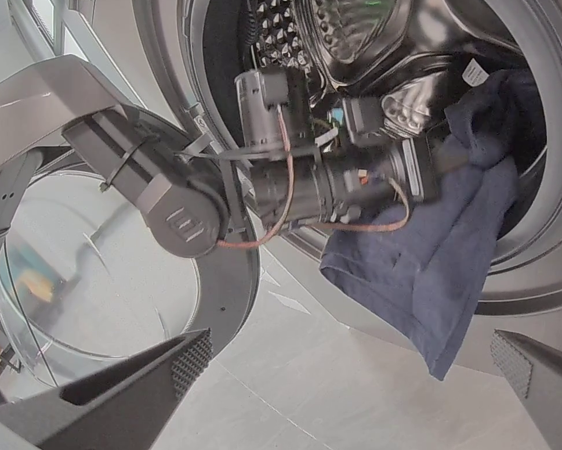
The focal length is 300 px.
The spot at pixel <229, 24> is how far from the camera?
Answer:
about 23.0 centimetres
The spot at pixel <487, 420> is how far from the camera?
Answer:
about 35.6 centimetres
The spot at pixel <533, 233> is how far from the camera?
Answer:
about 15.7 centimetres
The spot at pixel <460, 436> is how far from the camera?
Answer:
about 36.7 centimetres
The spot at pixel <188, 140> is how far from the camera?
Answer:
about 34.8 centimetres
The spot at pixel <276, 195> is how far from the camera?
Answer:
about 20.2 centimetres
